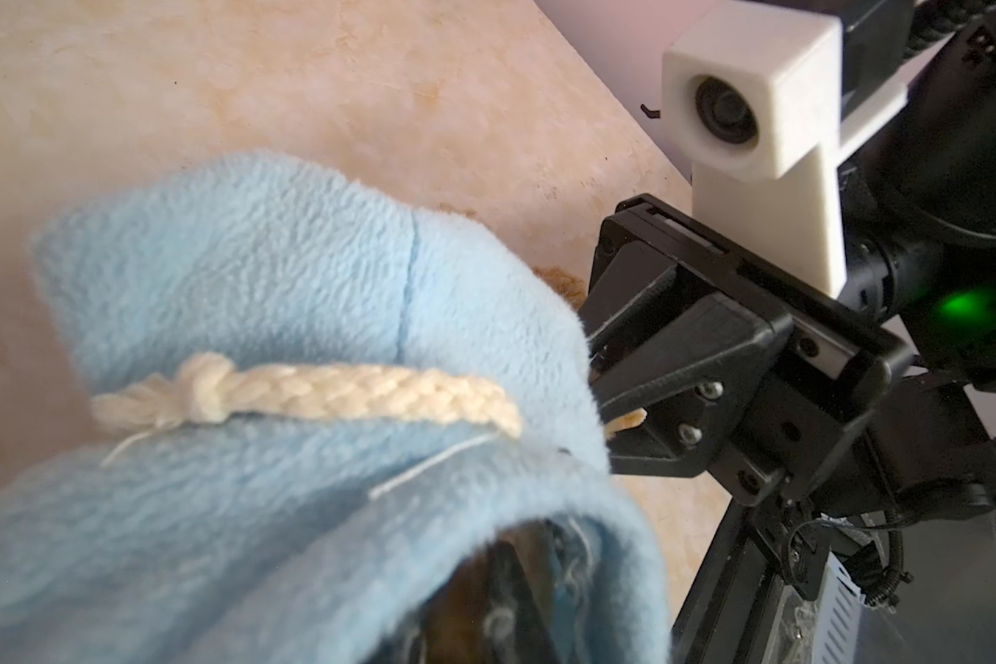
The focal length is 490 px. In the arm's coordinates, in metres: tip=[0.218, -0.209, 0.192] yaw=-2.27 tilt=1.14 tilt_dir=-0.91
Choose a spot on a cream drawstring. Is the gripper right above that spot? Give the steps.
Cream drawstring: pixel (210, 391)
Spot straight below the gripper: (447, 579)
Gap right in the image ≈ -0.048 m
Gap up in the image ≈ 0.021 m
Image right, in the arm's axes = (cos(yaw), sin(yaw)) = (cos(-2.27), sin(-2.27)) = (-0.644, -0.765)
Image up, in the arm's axes = (-sin(yaw), cos(yaw)) = (0.765, -0.644)
Move = gap right · image right + gap up · image up = -0.048 · (-0.644, -0.765) + 0.021 · (0.765, -0.644) = (0.047, 0.023) m
Target = tip + move = (0.218, -0.209) + (0.047, 0.023) = (0.265, -0.186) m
Length of the move = √(0.047² + 0.023²) = 0.052 m
Lined up (within 0.02 m)? 0.052 ≥ 0.02, so no
